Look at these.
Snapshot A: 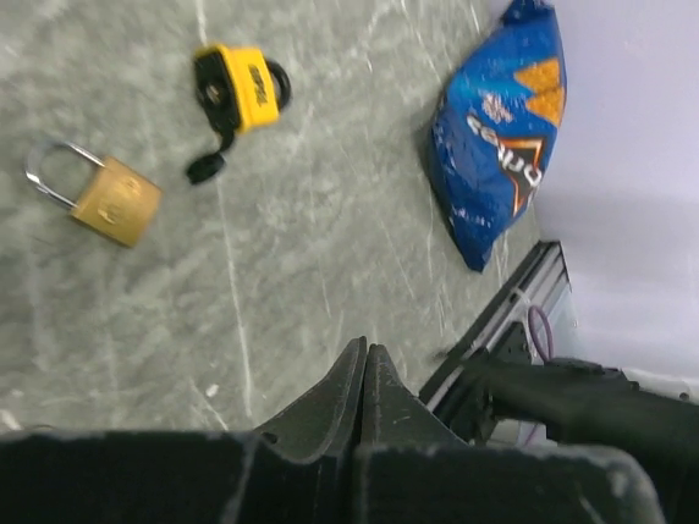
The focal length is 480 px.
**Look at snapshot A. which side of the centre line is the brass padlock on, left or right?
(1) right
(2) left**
(2) left

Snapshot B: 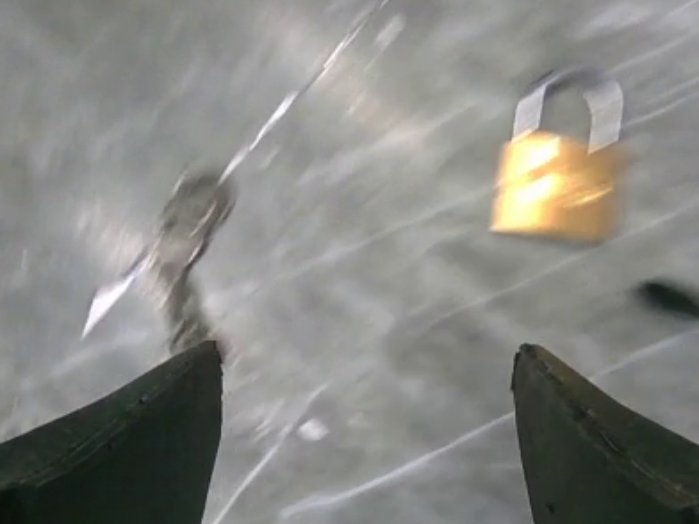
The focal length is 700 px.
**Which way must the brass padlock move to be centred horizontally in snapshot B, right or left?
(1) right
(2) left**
(2) left

